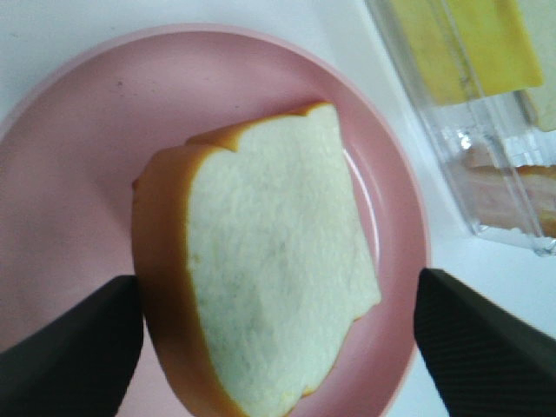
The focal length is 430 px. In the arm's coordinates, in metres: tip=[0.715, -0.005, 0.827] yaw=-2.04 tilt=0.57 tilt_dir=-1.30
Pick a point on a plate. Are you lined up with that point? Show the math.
Plate: pixel (149, 89)
Going straight down, the gripper lands at: (191, 257)
Offset right in the picture: about -0.021 m
Offset up in the picture: about 0.075 m
Picture right, in the arm's axes = (cos(yaw), sin(yaw)) = (cos(-2.04), sin(-2.04)) = (-0.452, -0.892)
Picture up, in the arm's axes = (-sin(yaw), cos(yaw)) = (0.892, -0.452)
Move = offset right * picture right + offset up * picture up = -0.021 * (-0.452, -0.892) + 0.075 * (0.892, -0.452) = (0.076, -0.015) m
Target = tip + move = (0.715, -0.005) + (0.076, -0.015) = (0.791, -0.020) m
Length of the move = sqrt(0.076^2 + (-0.015)^2) = 0.077 m
Lined up (within 0.02 m)? 0.077 >= 0.02, so no
